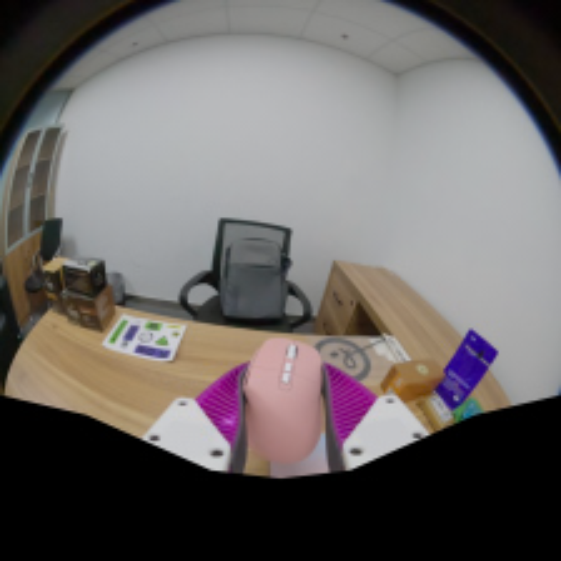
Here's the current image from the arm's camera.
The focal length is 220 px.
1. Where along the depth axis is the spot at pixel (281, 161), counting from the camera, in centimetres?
The range from the camera to the spot at pixel (281, 161) is 139.2 cm.
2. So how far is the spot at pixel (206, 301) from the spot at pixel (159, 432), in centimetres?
The segment joining the spot at pixel (206, 301) and the spot at pixel (159, 432) has a length of 115.8 cm.
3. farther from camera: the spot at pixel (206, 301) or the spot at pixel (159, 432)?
Comparing the spot at pixel (206, 301) with the spot at pixel (159, 432), the object at greater depth is the spot at pixel (206, 301).
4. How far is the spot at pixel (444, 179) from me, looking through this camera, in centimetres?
The distance between the lens and the spot at pixel (444, 179) is 91.0 cm.
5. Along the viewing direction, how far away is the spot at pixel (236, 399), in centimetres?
From the look of it, the spot at pixel (236, 399) is 10.3 cm from the camera.
